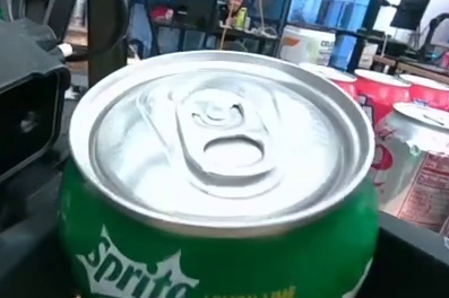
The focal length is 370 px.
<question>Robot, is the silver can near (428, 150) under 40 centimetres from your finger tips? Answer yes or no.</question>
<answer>Yes</answer>
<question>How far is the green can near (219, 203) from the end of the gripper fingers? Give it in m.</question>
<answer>The Euclidean distance from the gripper fingertips to the green can near (219, 203) is 0.046 metres.</answer>
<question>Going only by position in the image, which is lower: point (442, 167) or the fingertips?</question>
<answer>In the image, the fingertips appear lower than point (442, 167).</answer>
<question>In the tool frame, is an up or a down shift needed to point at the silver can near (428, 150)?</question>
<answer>For pointing at the silver can near (428, 150), the required vertical shift in the tool frame is down.</answer>
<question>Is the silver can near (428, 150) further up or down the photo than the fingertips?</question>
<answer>The silver can near (428, 150) is further up in the photo.</answer>
